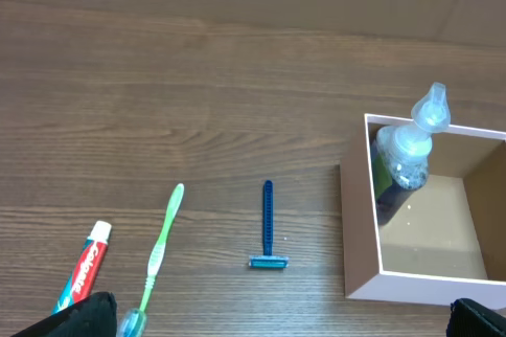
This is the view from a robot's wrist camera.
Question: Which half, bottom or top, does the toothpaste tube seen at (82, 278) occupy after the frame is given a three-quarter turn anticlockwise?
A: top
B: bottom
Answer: A

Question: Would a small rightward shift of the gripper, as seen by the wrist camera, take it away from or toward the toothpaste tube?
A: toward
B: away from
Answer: B

